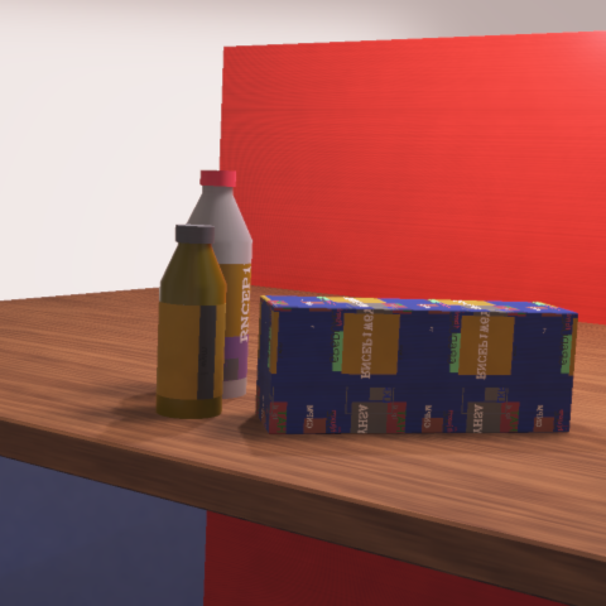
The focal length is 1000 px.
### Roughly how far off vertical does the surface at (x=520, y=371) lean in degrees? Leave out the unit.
0

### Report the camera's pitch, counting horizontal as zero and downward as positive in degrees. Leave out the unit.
7

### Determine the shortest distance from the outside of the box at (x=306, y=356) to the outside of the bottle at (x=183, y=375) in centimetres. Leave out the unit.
2.6

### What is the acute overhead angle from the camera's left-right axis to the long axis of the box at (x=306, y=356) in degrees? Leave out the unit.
11

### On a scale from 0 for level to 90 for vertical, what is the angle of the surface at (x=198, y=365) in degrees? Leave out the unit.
90

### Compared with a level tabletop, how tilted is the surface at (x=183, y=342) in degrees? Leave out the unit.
90

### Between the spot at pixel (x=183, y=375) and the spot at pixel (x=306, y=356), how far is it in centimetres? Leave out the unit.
9.9

